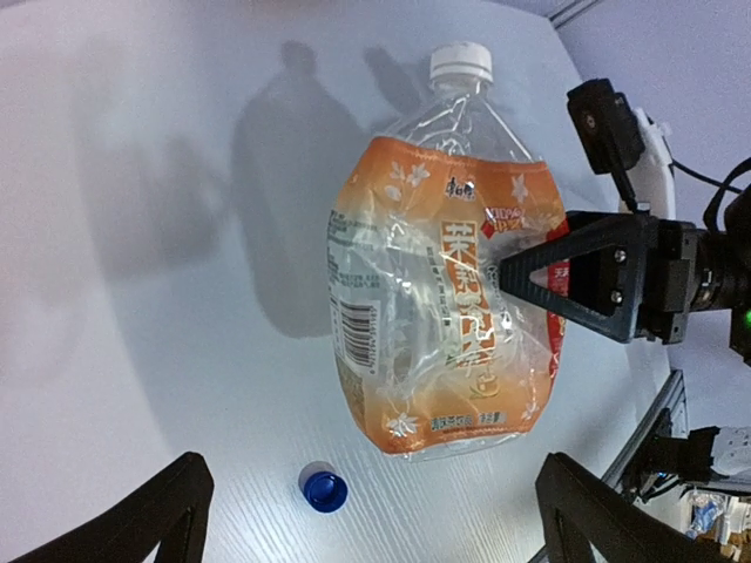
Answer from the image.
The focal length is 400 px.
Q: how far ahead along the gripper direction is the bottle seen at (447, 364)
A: 7.6 centimeters
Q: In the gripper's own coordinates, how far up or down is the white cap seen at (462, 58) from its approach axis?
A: Up: 11.2 centimeters
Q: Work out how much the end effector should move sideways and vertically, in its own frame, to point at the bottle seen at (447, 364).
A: Right: 3.2 centimeters / down: 2.0 centimeters
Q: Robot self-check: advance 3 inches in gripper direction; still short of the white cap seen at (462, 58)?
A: Yes
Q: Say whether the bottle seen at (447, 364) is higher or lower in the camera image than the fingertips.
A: Higher
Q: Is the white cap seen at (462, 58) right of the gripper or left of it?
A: Right
